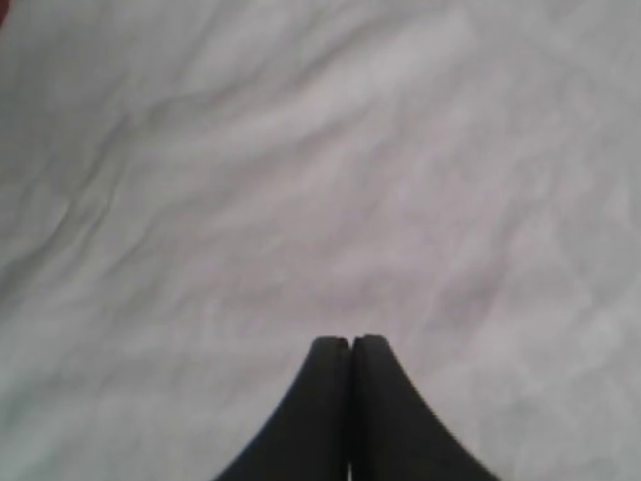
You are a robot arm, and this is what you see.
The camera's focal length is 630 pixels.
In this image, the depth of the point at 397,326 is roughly 19.9 cm.
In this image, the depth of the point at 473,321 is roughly 19.4 cm.
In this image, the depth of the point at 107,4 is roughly 22.7 cm.
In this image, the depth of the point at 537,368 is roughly 18.6 cm.
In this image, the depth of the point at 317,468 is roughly 7.5 cm.
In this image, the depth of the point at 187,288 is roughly 20.3 cm.
